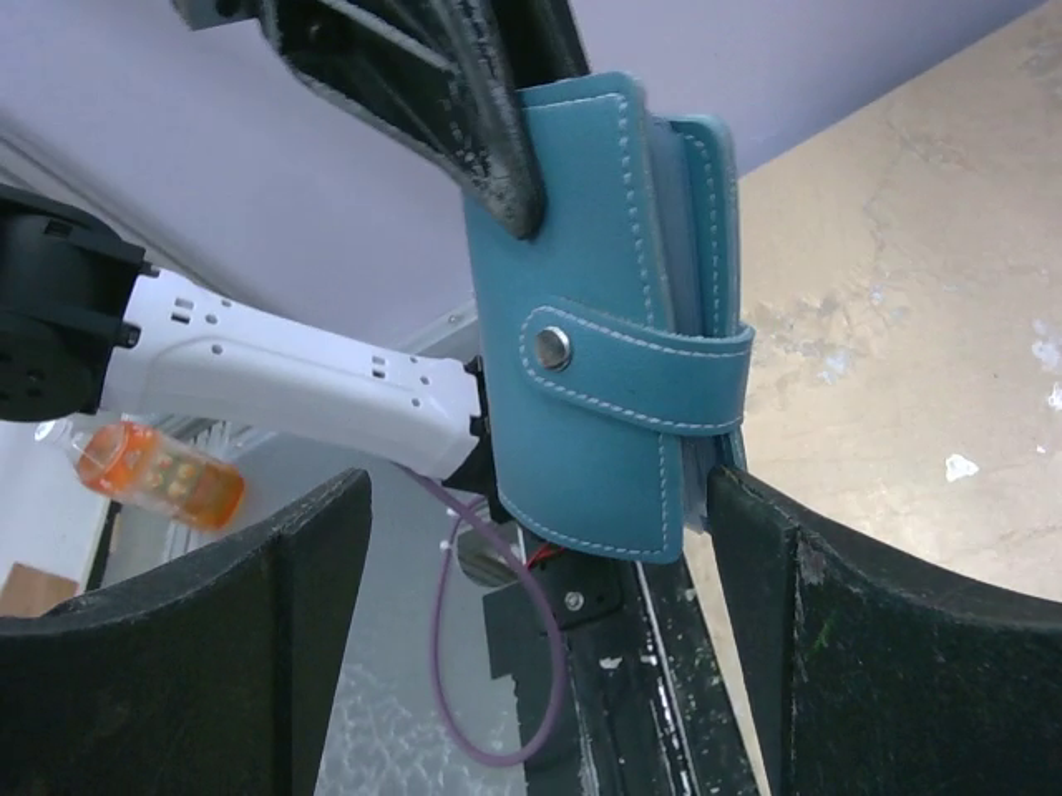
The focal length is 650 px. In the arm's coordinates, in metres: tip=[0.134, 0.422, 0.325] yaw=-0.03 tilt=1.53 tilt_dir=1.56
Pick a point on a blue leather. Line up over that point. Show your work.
Blue leather: pixel (609, 440)
Where the gripper would land: (550, 486)
Gap right in the picture ~ 0.019 m
Gap up in the picture ~ 0.004 m
Picture right, in the arm's axes = (cos(yaw), sin(yaw)) = (cos(-0.03), sin(-0.03)) = (1.000, -0.030)
Picture up, in the arm's axes = (-sin(yaw), cos(yaw)) = (0.030, 1.000)
Move = gap right * picture right + gap up * picture up = 0.019 * (1.000, -0.030) + 0.004 * (0.030, 1.000) = (0.019, 0.003) m
Target = tip + move = (0.134, 0.422) + (0.019, 0.003) = (0.153, 0.425) m
Length of the move = sqrt(0.019**2 + 0.003**2) = 0.019 m
Already lined up (within 0.02 m)? 0.019 < 0.02, so yes
